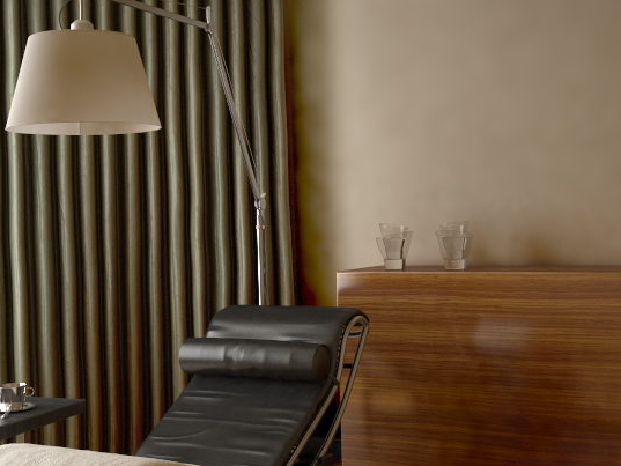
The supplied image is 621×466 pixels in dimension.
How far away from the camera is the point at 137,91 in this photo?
2.92 m

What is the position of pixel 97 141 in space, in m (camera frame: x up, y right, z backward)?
(0.40, -0.93, -4.45)

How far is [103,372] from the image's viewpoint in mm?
4479

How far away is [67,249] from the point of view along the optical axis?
432cm

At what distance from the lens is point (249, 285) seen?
14.8 feet

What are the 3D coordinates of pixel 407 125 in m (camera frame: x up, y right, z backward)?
(0.48, 0.43, -4.51)

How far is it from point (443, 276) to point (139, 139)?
4.94 ft

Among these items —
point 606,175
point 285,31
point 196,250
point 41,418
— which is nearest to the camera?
point 41,418

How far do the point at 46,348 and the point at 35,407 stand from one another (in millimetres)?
866

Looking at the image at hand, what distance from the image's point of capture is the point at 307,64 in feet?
15.6

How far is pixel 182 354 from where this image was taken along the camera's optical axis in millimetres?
3663

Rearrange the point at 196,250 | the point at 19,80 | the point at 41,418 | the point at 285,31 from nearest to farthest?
the point at 19,80 → the point at 41,418 → the point at 196,250 → the point at 285,31

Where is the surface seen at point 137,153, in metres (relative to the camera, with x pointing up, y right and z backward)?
(0.35, -0.75, -4.43)

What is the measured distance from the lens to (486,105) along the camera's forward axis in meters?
4.32

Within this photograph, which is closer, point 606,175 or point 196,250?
point 606,175

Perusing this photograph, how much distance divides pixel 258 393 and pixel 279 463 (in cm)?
38

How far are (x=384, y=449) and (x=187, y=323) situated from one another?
1065mm

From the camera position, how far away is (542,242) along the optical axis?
13.8 ft

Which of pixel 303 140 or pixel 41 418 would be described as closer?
pixel 41 418

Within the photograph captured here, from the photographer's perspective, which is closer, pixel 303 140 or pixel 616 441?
pixel 616 441

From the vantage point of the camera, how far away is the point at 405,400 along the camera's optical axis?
407 cm

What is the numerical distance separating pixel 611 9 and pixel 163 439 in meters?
2.39

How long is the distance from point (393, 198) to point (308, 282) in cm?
59
